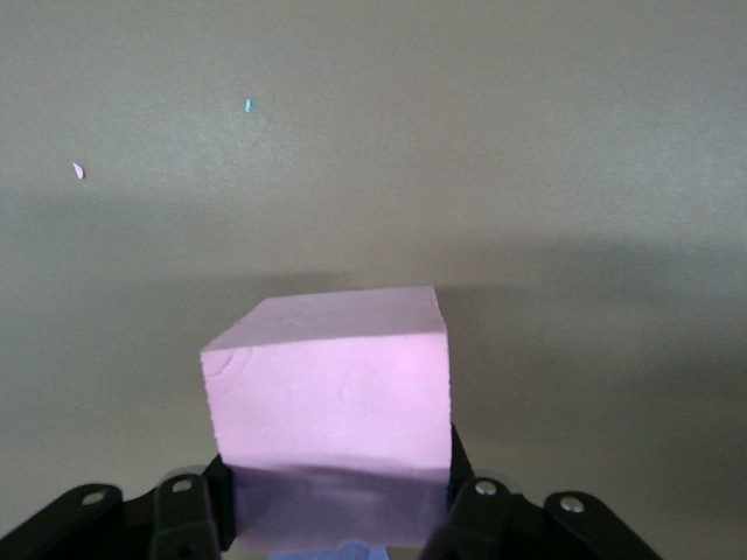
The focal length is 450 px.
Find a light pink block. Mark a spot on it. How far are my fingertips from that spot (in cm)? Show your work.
Where the fingertips would meet: pixel (348, 455), depth: about 16.4 cm
Light pink block: pixel (328, 384), depth: about 11.6 cm
Forward = object depth - fingertip depth = 11.6 - 16.4 = -4.8 cm
Right of the fingertips: about -0.2 cm
Down from the fingertips: about -3.7 cm
Distance = sqrt(forward^2 + right^2 + down^2) = sqrt((-4.8)^2 + (-0.2)^2 + (-3.7)^2) = 6.1 cm
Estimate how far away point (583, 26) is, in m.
0.211
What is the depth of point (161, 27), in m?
0.224
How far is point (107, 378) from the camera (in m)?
0.262
